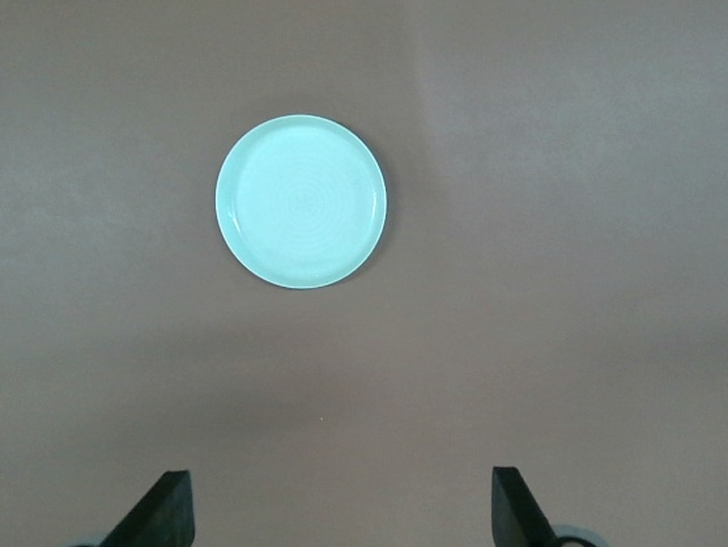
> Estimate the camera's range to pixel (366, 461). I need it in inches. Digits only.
23.2
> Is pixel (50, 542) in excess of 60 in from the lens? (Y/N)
N
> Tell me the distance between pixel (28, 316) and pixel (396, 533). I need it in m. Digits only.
0.502
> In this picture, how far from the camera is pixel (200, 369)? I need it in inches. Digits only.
23.1
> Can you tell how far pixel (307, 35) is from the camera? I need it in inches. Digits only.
21.3
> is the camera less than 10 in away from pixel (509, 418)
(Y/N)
N
